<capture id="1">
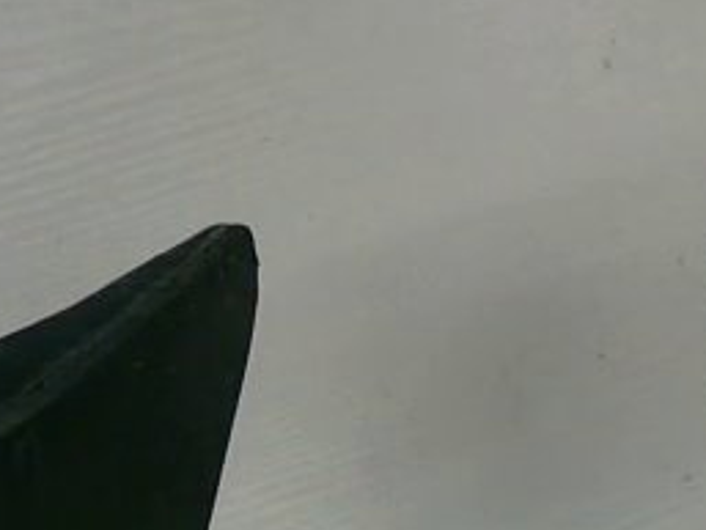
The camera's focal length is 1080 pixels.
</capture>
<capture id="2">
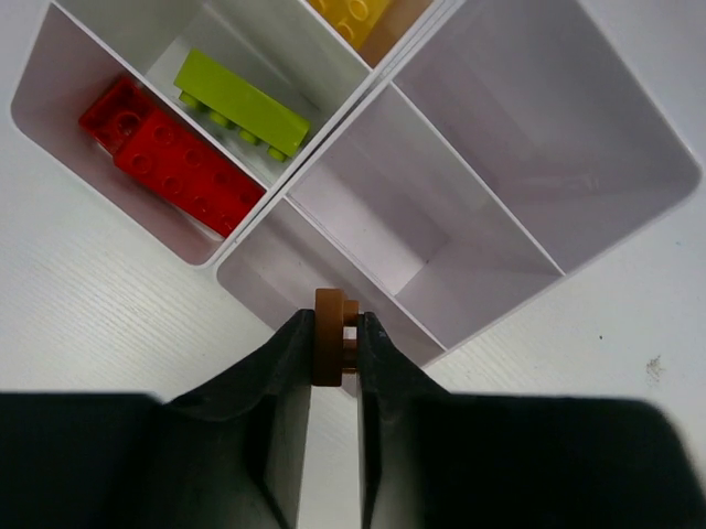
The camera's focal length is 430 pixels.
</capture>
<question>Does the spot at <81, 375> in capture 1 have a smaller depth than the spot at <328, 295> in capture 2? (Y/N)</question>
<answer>Y</answer>
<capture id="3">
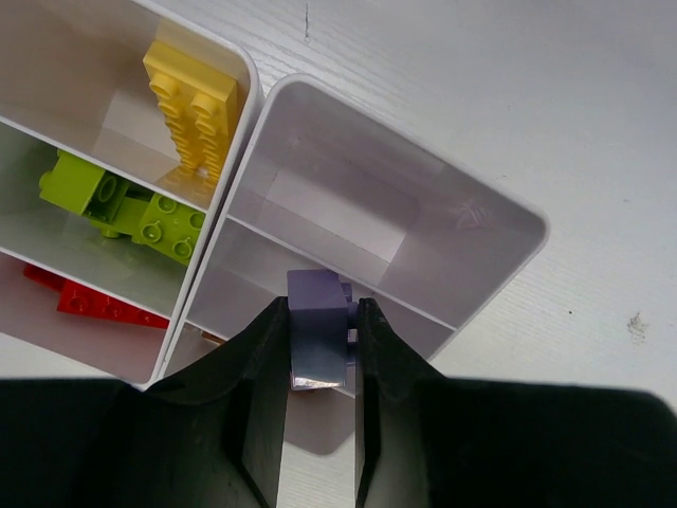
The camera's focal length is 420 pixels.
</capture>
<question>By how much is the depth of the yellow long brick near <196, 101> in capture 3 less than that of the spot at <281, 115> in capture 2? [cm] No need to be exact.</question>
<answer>6cm</answer>
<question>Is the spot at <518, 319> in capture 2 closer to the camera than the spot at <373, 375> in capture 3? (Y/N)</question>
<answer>N</answer>
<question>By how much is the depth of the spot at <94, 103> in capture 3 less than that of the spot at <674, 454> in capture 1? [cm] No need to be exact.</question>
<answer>14cm</answer>
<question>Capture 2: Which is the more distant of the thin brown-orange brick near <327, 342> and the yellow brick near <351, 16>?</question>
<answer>the yellow brick</answer>
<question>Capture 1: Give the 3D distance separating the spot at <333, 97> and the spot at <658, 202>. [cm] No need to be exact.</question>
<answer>11cm</answer>
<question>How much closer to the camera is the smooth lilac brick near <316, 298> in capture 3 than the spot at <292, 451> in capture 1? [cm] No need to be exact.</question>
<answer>19cm</answer>
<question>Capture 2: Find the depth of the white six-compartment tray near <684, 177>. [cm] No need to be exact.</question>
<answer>14cm</answer>
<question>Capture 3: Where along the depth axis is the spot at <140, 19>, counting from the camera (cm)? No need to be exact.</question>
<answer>12cm</answer>
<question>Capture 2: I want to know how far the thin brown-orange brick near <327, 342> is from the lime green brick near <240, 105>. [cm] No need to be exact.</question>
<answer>13cm</answer>
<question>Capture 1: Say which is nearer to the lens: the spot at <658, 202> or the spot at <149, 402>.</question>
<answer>the spot at <149, 402></answer>
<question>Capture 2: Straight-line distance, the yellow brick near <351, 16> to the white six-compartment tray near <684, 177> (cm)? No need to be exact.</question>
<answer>13cm</answer>
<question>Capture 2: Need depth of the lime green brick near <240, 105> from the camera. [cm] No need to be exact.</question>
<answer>20cm</answer>
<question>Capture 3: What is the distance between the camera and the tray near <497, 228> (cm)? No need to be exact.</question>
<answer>15cm</answer>
